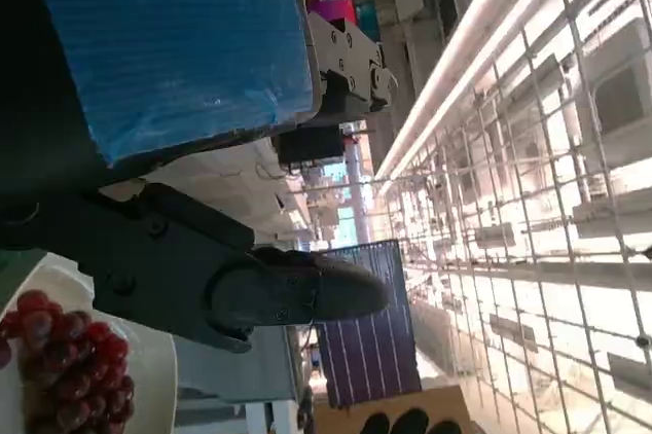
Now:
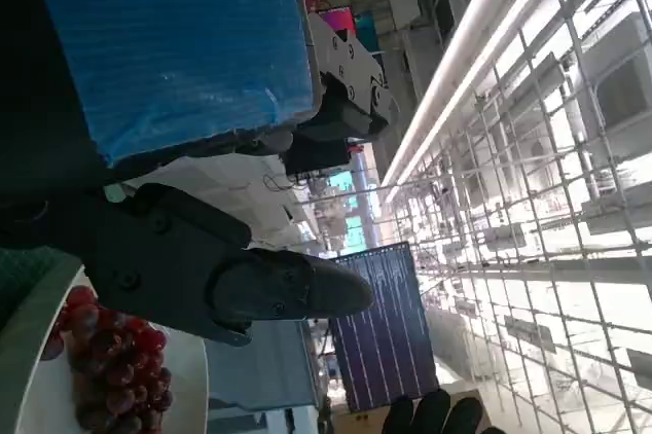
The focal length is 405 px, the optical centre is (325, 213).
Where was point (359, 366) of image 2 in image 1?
[342, 361]
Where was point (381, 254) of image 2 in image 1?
[369, 250]
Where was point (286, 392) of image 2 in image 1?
[265, 386]
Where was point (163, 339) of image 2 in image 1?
[125, 347]
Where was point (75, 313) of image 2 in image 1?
[26, 320]
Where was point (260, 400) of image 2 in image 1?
[239, 393]
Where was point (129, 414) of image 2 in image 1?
[81, 430]
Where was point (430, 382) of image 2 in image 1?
[411, 381]
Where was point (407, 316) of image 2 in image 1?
[393, 313]
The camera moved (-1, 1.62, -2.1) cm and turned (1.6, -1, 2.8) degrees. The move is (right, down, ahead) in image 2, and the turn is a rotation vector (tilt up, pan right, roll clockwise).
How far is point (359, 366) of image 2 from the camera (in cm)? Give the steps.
Same point in image 1: (342, 361)
Lens distortion: small
Without the rotation = (342, 361) rotated by (-1.6, 1, -2.8) degrees = (357, 373)
Parallax in y = 373 - 366 = 7 px, too small to triangulate
Depth: about 146.4 cm
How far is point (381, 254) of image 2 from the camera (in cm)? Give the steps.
Same point in image 1: (369, 250)
Lens distortion: small
Without the rotation = (369, 250) rotated by (-1.6, 1, -2.8) degrees = (378, 259)
Parallax in y = 259 - 254 = 5 px, too small to triangulate
Depth: about 152.2 cm
